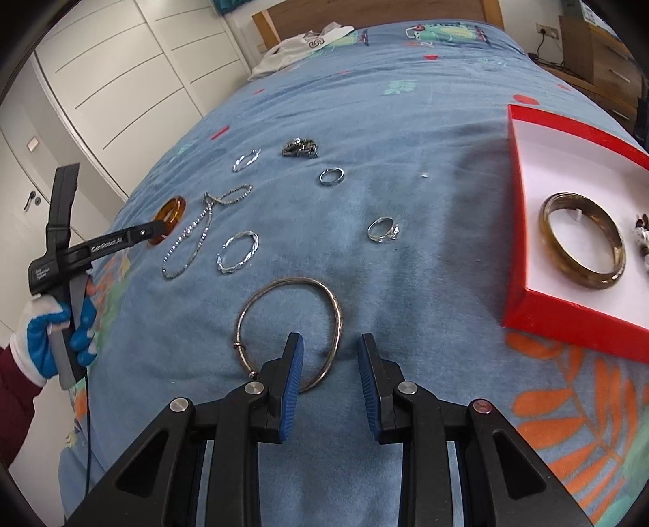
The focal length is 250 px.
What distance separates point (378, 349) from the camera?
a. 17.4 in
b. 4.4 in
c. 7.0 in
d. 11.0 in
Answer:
b.
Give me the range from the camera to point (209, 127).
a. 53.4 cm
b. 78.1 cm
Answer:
a.
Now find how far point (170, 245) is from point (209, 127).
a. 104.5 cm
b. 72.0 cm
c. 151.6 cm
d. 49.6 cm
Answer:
d.
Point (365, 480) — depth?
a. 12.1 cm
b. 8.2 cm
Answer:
b.
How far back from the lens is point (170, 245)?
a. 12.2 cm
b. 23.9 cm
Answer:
b.
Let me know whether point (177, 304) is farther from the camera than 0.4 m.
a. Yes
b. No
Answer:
b.
